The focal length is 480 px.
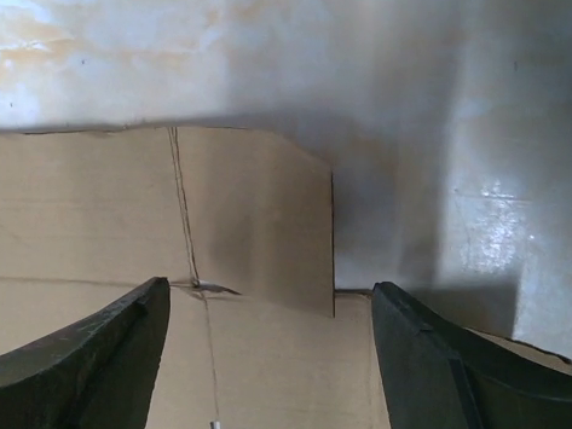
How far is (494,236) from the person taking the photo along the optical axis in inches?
5.94

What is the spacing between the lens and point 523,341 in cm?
15.9

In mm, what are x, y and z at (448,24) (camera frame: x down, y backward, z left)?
(-54, -136, -46)

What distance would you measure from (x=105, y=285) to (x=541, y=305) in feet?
0.517

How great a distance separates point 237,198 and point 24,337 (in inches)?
4.70

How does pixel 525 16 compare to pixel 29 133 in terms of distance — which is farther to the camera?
pixel 29 133

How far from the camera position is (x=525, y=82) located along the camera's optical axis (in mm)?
137

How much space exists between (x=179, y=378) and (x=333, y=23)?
0.145m

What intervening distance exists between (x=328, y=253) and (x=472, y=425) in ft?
0.307

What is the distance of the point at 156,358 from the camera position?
0.130m

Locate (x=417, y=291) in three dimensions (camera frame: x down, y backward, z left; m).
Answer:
(0.026, -0.161, -0.045)

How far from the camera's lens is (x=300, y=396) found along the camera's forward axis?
0.182 meters

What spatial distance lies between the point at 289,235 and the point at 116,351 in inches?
3.10

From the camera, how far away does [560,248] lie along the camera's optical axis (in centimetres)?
14.8

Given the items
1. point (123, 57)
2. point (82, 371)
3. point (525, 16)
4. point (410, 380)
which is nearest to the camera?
point (82, 371)

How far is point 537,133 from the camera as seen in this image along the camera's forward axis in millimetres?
140

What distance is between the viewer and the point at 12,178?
0.179m

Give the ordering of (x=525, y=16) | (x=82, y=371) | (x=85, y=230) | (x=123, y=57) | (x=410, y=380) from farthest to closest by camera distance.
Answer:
(x=85, y=230), (x=123, y=57), (x=525, y=16), (x=410, y=380), (x=82, y=371)

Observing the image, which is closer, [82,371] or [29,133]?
[82,371]

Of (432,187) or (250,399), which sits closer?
(432,187)

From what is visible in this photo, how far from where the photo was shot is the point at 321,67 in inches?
5.76

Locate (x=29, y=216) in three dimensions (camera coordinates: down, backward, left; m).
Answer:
(0.001, -0.182, 0.100)

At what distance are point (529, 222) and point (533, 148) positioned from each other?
0.077 ft
